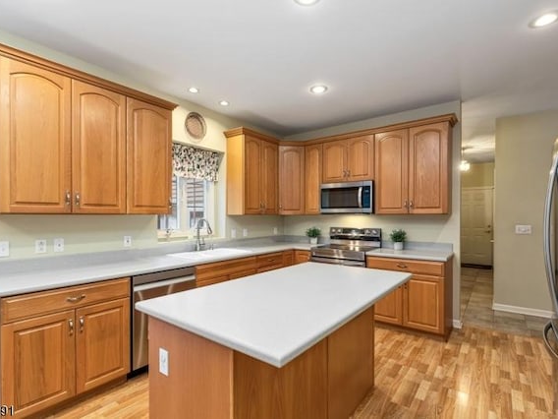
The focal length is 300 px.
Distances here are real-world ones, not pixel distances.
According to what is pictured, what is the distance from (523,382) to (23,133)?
4119 mm

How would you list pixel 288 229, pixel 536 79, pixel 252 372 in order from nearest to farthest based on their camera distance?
pixel 252 372, pixel 536 79, pixel 288 229

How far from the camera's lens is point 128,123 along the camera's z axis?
259 centimetres

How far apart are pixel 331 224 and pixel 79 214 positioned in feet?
10.5

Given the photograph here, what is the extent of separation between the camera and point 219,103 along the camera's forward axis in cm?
360

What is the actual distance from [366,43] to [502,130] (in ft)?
9.84

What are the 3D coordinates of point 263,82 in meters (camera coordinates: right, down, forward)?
(-0.15, -1.27, 3.03)

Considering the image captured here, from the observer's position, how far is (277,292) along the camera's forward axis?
1.70m

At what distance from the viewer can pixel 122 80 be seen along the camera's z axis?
2.87 m

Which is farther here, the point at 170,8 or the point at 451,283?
the point at 451,283

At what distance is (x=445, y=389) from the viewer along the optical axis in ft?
7.52

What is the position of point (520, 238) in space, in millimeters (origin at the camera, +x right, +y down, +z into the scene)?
(3197, 385, 4042)

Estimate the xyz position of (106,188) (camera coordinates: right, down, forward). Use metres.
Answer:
(-1.40, -0.17, 2.45)

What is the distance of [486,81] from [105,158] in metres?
3.59

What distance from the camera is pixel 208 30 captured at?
2156 mm

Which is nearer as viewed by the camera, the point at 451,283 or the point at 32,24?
the point at 32,24

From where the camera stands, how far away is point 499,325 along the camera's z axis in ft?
11.9

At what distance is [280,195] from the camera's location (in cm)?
452

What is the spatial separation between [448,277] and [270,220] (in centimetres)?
254

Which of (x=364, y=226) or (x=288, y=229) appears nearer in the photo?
(x=364, y=226)

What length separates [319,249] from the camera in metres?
3.89

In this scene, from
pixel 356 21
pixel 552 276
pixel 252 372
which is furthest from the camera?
pixel 356 21

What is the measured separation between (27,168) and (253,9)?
6.07ft
